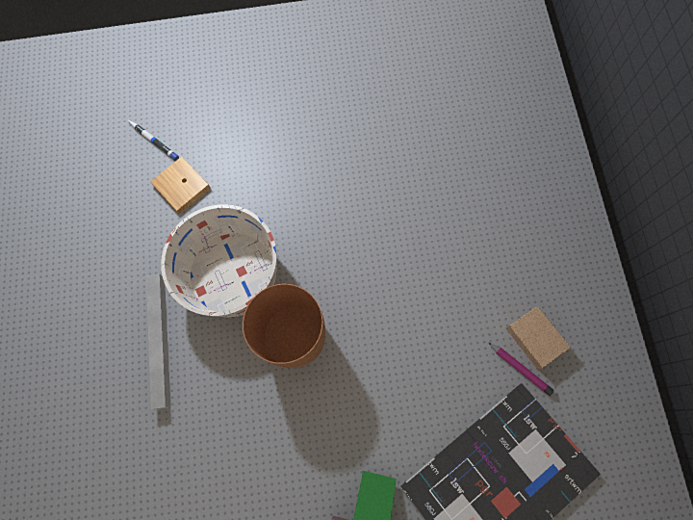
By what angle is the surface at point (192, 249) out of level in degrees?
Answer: Approx. 79 degrees.
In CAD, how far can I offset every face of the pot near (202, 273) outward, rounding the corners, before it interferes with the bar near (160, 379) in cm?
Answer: Approx. 3.3 cm.
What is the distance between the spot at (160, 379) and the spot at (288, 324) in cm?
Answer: Approx. 19.0 cm.
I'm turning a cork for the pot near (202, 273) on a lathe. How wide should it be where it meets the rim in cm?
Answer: Approx. 14.7 cm.
